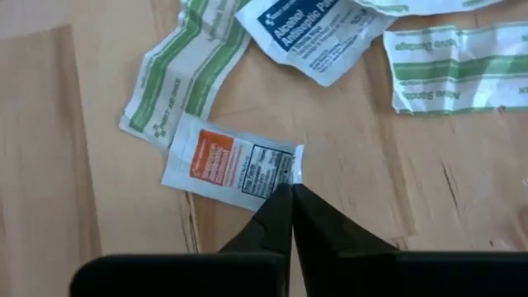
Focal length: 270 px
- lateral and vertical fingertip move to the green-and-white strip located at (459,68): 5.7 cm to the right and 4.9 cm up.
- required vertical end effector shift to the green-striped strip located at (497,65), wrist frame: 5.0 cm up.
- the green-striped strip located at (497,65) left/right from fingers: 6.9 cm to the right.
